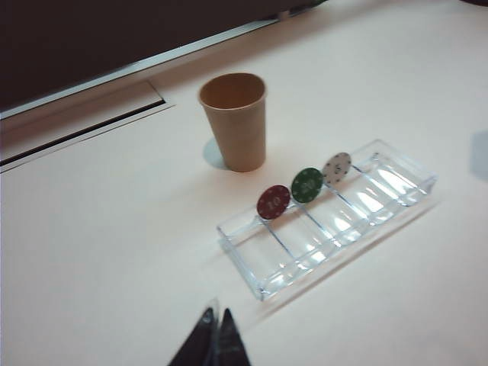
1. How far is the green chip located at (306, 185) from my fingertips? Reply in plain English.
From the end effector fingertips to the green chip located at (306, 185) it is 26.3 cm.
2. how much further forward from the fingertips to the cup located at (237, 121)
Reply in plain English.
Along where the gripper points, the separation between its tips and the cup located at (237, 121) is 26.7 cm.
